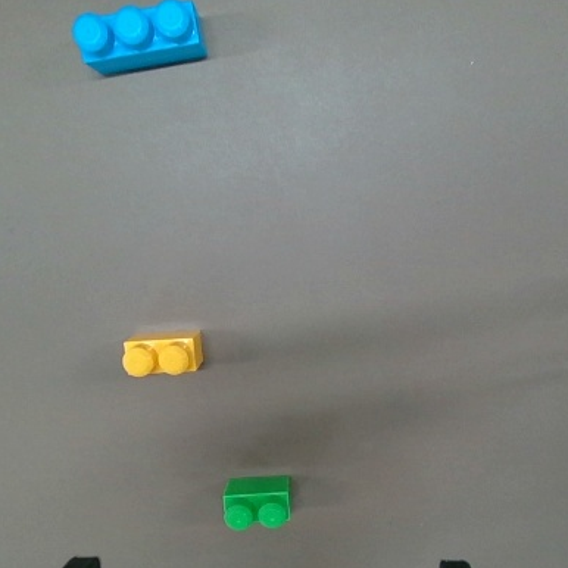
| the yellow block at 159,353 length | 2.7 inches |
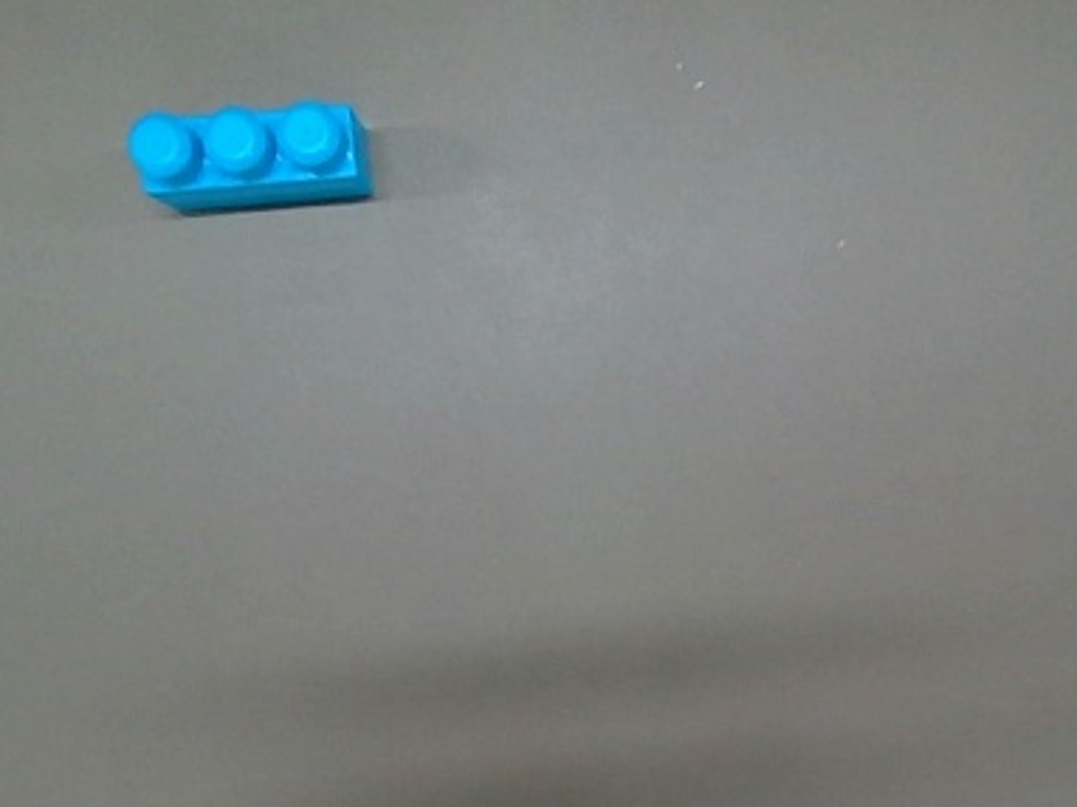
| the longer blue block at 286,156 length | 3.8 inches |
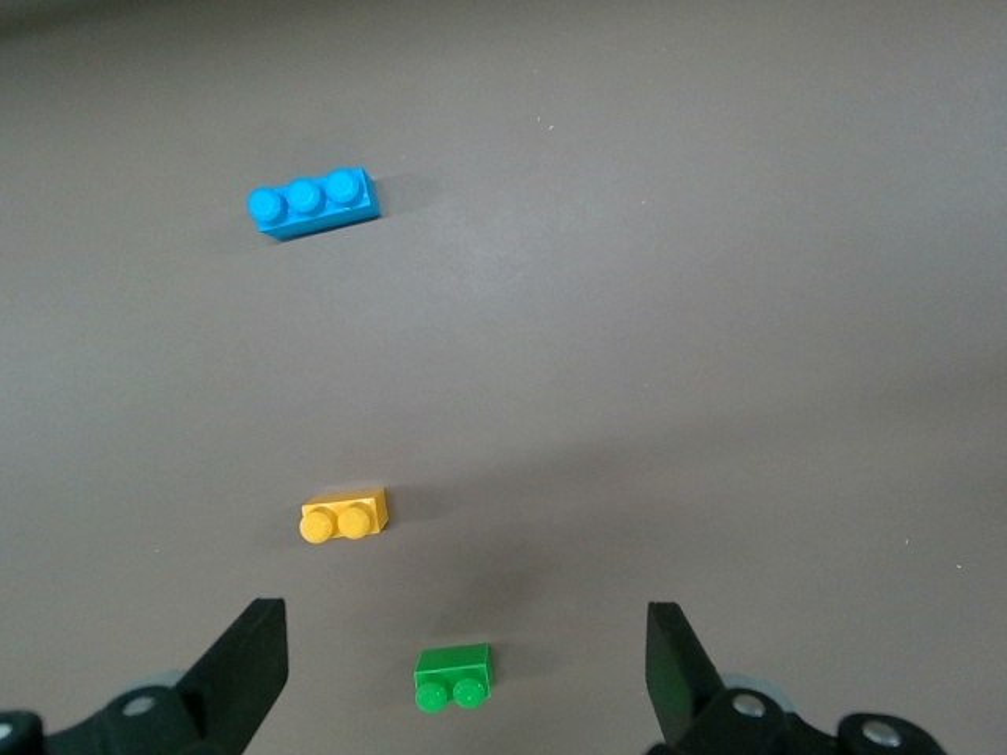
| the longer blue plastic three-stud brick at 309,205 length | 3.8 inches |
